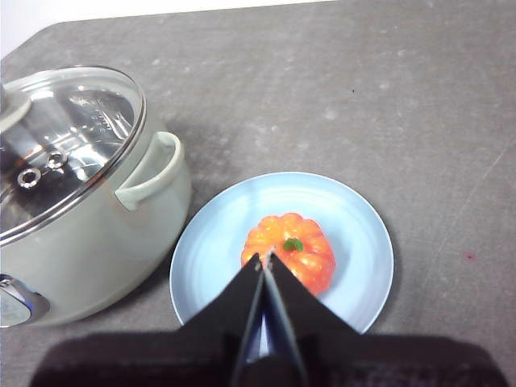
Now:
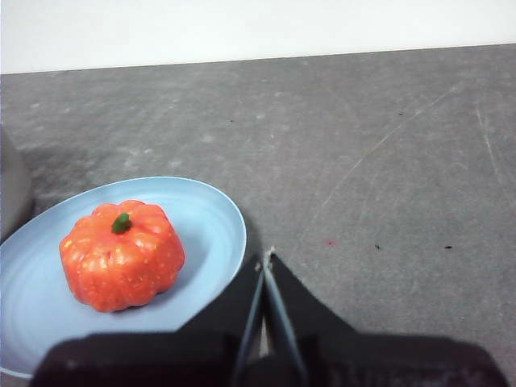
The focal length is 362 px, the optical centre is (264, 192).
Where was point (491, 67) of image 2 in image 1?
out of view
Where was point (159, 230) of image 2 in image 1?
[320, 249]
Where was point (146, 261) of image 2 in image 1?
[314, 279]
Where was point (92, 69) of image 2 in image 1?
[197, 12]
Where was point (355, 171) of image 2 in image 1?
[495, 169]
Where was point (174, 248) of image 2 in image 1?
[331, 263]
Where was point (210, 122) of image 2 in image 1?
[330, 92]
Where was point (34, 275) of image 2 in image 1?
[207, 260]
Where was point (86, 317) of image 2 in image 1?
hidden
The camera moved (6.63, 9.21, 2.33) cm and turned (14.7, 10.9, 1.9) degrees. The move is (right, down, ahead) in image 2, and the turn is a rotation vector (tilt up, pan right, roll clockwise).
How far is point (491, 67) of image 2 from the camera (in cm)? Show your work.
Match in image 1: out of view, so can't triangulate
Estimated depth ~ 57.8 cm
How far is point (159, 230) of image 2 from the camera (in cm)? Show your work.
Match in image 1: (320, 249)
Lens distortion: small
Corrected for the turn = (320, 249) rotated by (-14.7, -10.9, -1.9) degrees = (256, 348)
Parallax in y = 348 - 230 = 118 px
Pixels from centre = 348 - 192 = 156 px
Depth = (focal length * move down - pixels from centre * move ahead) / parallax = (362 * 9.21 - 156 * 2.33) / 118 = (3334.02 - 363.48) / 118 = 2970.54 / 118 = 25.2 cm
